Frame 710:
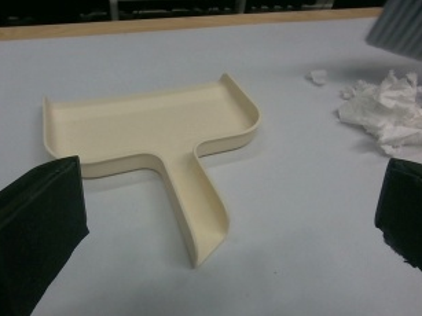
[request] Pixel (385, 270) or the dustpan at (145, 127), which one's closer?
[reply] Pixel (385, 270)
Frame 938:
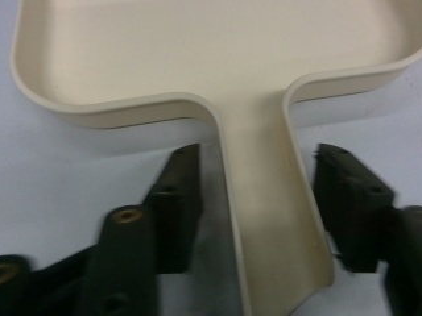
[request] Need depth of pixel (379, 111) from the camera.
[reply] 4.6 in
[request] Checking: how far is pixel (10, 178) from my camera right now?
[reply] 4.8 in
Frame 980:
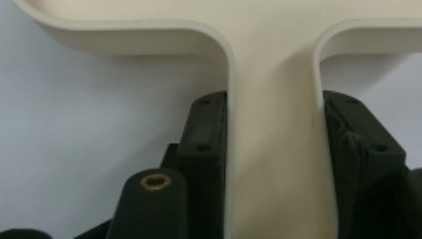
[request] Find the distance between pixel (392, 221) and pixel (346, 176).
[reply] 0.5 in
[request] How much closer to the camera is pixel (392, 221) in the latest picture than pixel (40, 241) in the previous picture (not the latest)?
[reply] 1.6 in
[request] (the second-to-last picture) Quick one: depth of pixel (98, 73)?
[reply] 5.3 in
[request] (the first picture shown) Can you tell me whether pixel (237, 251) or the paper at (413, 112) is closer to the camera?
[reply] Pixel (237, 251)
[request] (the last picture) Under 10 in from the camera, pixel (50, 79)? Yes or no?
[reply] Yes
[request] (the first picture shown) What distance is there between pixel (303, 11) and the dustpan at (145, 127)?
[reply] 19.4 in
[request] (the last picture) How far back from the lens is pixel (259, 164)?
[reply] 3.8 in
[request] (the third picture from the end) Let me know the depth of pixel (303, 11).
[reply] 23.5 in
